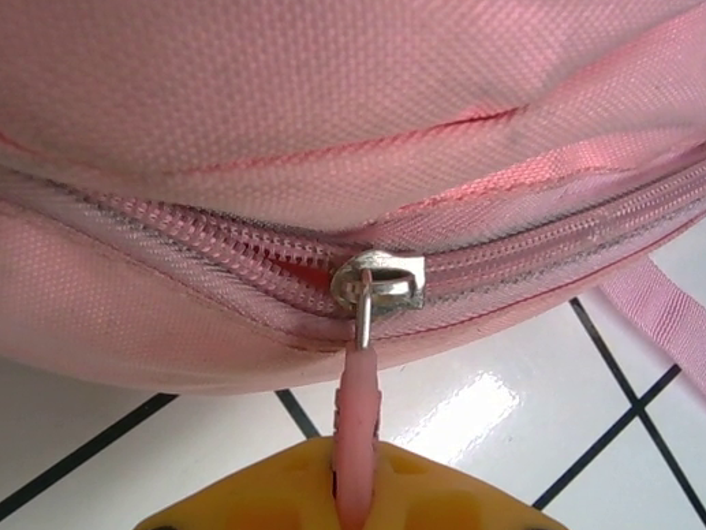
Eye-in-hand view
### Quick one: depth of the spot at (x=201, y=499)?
2.7 inches

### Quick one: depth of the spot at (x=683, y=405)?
7.9 inches

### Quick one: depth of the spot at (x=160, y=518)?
2.6 inches

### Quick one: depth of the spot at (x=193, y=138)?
2.4 inches

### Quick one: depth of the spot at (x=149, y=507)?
5.5 inches

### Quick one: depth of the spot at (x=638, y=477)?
7.5 inches

